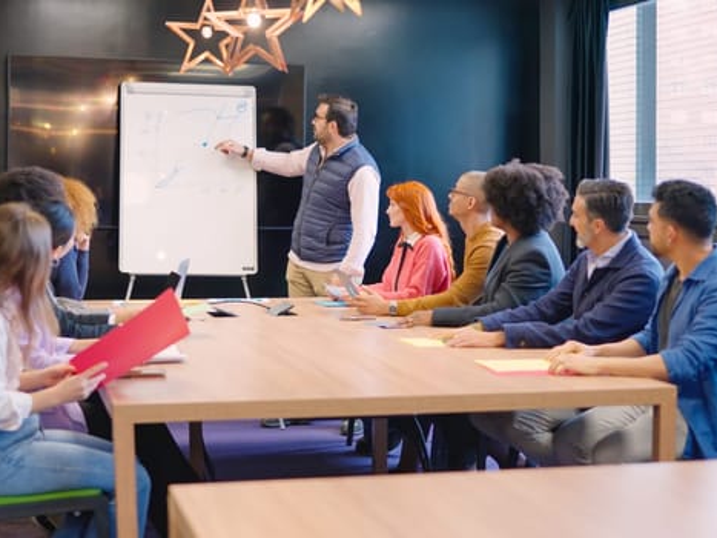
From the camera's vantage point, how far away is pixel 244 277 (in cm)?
626

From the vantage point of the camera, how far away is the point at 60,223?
3.30 m

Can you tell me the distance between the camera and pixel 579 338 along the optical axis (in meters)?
3.53

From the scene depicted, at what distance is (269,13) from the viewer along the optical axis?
432cm

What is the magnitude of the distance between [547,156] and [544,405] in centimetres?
412

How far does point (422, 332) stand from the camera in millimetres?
3885

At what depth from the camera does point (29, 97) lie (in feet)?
19.7

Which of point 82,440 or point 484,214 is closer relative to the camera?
point 82,440

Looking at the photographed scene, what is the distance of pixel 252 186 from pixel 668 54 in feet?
7.47

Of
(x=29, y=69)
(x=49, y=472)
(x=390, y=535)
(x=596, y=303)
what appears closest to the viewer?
(x=390, y=535)

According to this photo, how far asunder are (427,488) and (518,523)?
7.9 inches

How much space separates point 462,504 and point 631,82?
493 cm

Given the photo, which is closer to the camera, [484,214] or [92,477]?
[92,477]

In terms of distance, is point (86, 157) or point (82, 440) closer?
point (82, 440)

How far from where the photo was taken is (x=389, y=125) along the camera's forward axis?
6629 millimetres

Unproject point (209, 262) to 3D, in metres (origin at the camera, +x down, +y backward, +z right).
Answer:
(-0.04, -6.19, -0.80)

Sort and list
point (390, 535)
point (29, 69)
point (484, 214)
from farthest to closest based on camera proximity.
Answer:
point (29, 69), point (484, 214), point (390, 535)

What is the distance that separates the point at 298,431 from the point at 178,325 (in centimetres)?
335

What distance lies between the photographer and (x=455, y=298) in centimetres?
438

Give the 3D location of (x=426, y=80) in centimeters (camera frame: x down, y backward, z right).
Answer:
(-109, -669, 39)

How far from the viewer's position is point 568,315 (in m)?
3.86

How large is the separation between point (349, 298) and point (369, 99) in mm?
2310

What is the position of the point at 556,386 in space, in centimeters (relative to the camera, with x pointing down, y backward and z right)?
(28, -277, 47)
